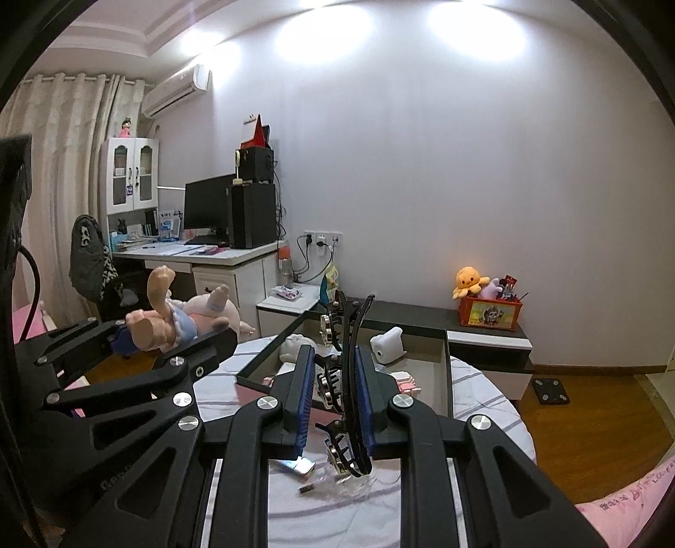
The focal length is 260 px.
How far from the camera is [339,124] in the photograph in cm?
130.5

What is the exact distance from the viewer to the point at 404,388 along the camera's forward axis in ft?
0.973

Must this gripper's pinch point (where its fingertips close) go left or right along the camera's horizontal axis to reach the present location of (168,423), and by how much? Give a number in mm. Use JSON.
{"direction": "left", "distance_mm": 50}

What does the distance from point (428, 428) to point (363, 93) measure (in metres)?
1.646

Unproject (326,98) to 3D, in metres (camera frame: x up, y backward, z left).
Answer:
(1.157, -1.272, 0.032)

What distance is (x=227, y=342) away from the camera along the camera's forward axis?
0.134 meters

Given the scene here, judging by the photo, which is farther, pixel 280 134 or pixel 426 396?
pixel 280 134

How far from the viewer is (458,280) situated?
1231mm

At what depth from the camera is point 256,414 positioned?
6.8 centimetres

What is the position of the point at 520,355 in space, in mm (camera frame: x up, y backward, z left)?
(-328, -991, -920)

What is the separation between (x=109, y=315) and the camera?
1294mm

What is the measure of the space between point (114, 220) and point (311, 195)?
1.817 meters

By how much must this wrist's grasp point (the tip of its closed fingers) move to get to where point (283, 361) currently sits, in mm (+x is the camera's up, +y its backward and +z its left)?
(-83, -281, 80)

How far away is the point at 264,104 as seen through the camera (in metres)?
1.400

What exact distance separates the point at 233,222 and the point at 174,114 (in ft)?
5.190

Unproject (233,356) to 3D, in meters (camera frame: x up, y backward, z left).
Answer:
(-0.125, -0.441, 0.179)

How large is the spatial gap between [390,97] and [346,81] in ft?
0.948

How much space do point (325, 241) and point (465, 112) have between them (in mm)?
1151

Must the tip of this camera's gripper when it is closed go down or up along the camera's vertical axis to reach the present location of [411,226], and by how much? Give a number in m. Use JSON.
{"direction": "up", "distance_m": 0.376}

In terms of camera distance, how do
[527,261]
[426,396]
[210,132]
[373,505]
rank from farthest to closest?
[210,132] > [527,261] > [426,396] > [373,505]

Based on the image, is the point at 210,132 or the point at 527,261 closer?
the point at 527,261

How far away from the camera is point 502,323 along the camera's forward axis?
44.47 inches

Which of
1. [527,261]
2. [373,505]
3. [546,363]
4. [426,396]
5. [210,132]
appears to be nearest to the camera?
[373,505]

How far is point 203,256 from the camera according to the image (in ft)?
4.068

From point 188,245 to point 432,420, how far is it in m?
1.896

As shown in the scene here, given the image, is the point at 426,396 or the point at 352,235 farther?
the point at 352,235

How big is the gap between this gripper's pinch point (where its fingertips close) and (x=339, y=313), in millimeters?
24
